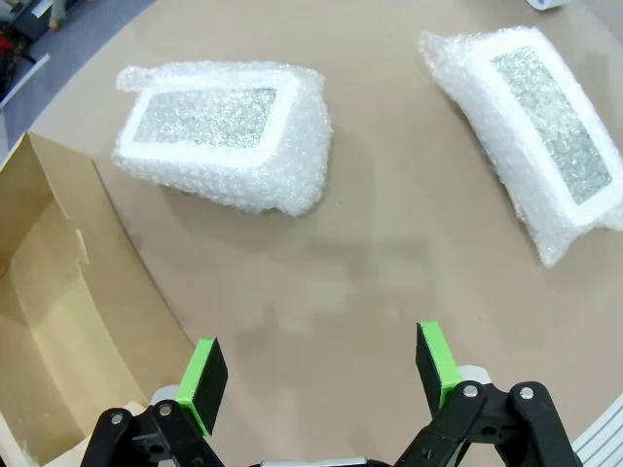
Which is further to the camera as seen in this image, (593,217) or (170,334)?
(170,334)

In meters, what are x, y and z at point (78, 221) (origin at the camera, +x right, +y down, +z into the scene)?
(-0.170, -0.013, 0.215)

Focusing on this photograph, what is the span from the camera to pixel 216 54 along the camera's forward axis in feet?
0.927

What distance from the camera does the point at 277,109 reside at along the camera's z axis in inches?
7.56

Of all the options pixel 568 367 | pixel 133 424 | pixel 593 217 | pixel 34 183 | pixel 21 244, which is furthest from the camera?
pixel 21 244

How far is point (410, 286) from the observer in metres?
0.238

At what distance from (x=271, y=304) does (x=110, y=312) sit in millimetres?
113

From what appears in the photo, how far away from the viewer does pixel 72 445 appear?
244 mm

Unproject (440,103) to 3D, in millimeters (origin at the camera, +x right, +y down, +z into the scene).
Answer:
(96, -104, 246)

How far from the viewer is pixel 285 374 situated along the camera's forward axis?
0.804 ft

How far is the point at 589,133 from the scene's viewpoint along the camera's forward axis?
0.175 m

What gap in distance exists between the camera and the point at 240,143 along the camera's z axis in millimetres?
193

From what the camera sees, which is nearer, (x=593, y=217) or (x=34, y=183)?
(x=593, y=217)

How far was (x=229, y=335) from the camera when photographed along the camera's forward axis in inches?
10.03

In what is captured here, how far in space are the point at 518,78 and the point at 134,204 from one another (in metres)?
0.311

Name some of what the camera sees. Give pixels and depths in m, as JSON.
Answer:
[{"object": "table", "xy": [389, 273], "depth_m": 0.241}]

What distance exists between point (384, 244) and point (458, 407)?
0.165 m

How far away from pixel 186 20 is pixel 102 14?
6.730 ft
